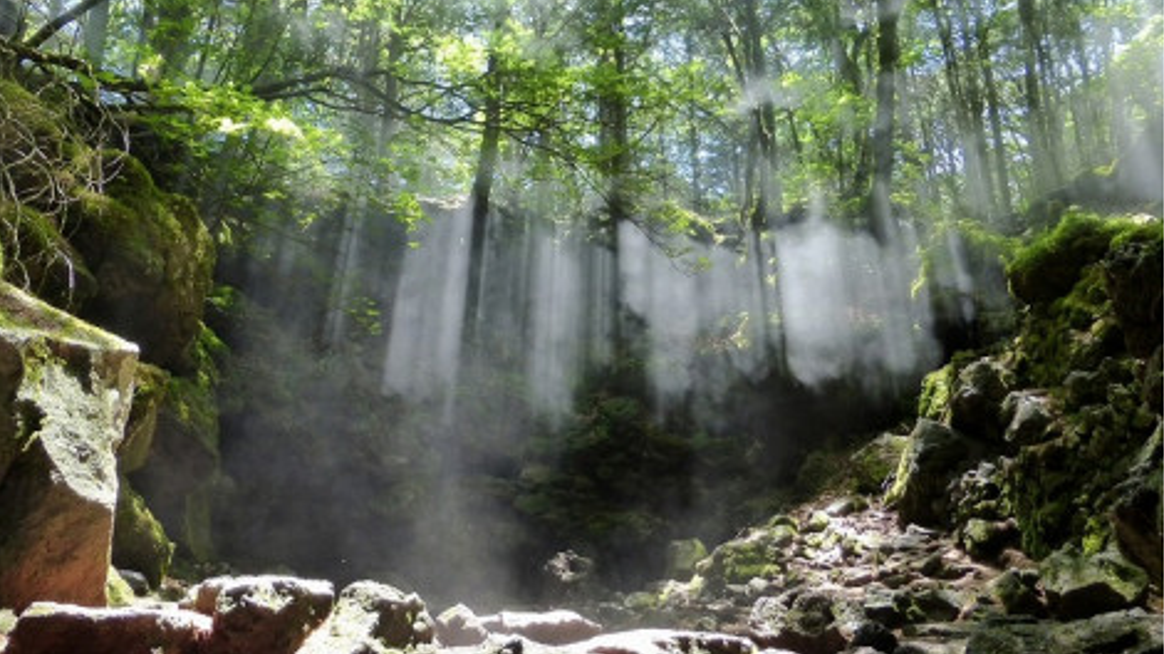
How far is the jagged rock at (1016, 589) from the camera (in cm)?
346.7
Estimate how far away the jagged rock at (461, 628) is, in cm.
329.5
